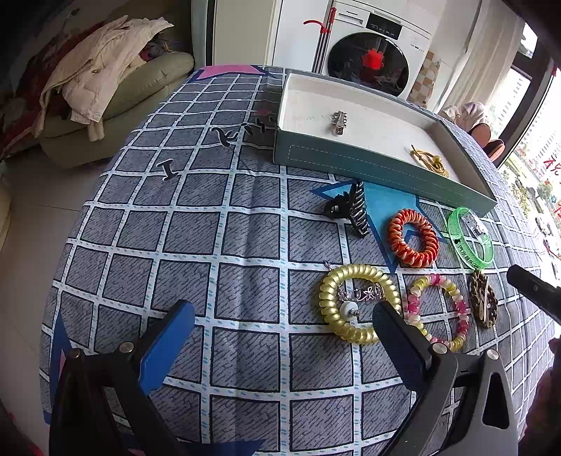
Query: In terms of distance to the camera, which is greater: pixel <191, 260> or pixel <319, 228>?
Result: Pixel <319, 228>.
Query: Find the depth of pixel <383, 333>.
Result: About 9.0 cm.
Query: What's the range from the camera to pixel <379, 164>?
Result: About 16.6 cm.
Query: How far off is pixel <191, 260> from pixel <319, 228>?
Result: About 9.0 cm.
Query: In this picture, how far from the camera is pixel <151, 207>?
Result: About 14.7 cm.
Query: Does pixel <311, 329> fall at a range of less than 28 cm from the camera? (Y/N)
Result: Y.
